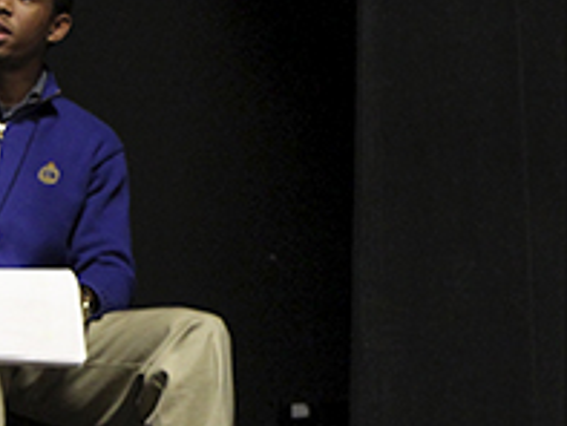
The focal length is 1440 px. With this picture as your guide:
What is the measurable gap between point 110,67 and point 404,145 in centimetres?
102

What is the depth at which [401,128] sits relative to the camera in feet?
5.98

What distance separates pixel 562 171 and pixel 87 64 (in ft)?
3.35

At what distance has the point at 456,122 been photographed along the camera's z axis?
1.85 meters

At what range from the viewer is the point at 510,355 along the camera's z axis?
6.02 ft

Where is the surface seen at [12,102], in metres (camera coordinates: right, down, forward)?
(-0.41, -0.17, 2.20)

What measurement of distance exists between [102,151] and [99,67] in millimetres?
474

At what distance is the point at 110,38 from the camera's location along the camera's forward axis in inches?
107

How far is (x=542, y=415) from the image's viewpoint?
1.88m

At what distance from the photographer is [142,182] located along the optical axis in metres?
2.74

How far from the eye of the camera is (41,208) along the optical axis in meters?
2.14

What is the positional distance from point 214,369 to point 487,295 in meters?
0.38

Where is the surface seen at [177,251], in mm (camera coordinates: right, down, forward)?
(-207, 76, 2788)

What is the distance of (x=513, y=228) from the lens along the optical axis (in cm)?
187

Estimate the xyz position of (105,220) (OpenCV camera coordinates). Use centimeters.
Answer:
(-27, 1, 219)

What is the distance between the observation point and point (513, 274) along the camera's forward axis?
6.08ft
